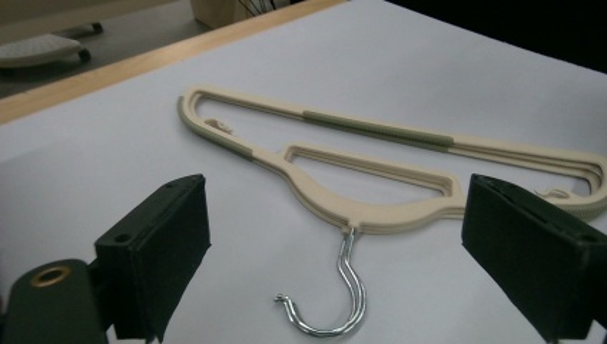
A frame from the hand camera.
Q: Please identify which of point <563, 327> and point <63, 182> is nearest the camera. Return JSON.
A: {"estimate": "point <563, 327>"}
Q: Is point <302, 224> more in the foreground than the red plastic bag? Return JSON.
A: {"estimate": null}
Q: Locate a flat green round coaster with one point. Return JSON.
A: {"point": null}
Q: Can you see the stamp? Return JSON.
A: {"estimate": false}
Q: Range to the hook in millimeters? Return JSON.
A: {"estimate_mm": 205}
